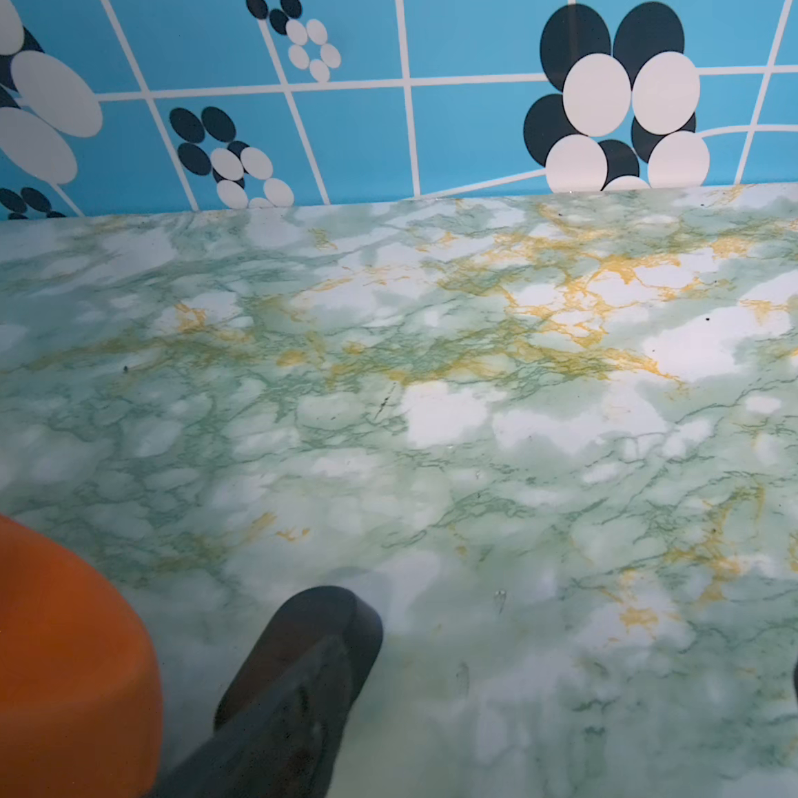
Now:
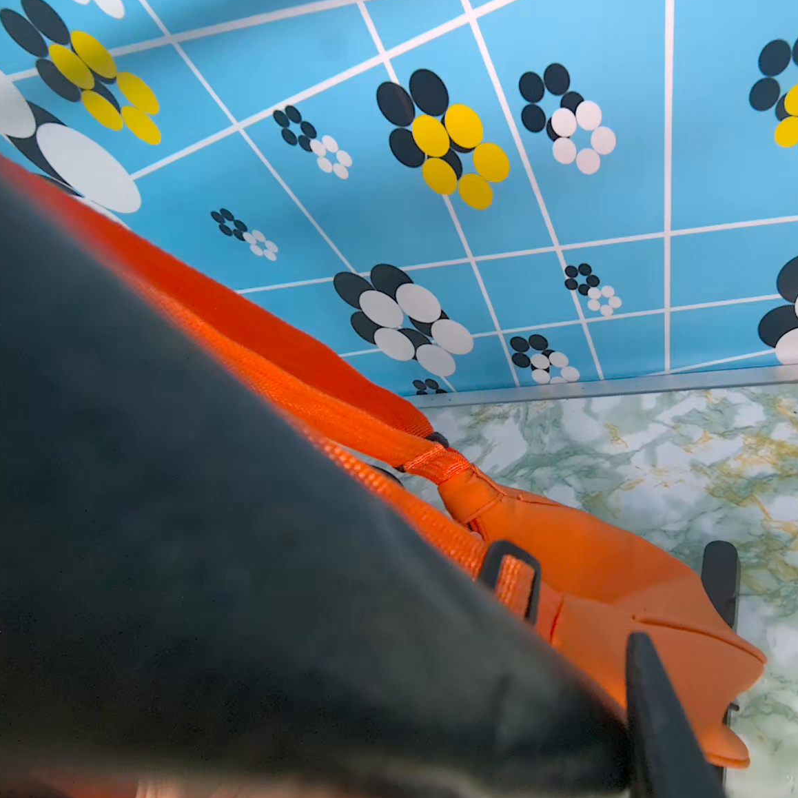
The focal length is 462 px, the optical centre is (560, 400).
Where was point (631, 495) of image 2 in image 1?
[328, 294]
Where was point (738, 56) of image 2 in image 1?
out of view
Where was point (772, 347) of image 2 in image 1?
[542, 166]
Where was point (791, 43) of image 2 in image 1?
out of view
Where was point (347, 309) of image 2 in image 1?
out of view
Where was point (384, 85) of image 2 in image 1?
out of view
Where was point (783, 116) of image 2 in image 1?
out of view
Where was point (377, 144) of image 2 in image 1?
out of view
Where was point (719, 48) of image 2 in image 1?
out of view
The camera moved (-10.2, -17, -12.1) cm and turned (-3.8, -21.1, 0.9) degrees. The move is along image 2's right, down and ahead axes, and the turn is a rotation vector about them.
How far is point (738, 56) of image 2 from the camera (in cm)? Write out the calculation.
Match in image 1: out of view, so can't triangulate
Estimated depth ~ 32.2 cm
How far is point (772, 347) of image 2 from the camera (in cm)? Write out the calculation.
Match in image 1: (542, 166)
Lens distortion: small, but non-square pixels can throw off triangulation
Estimated depth ~ 50.3 cm
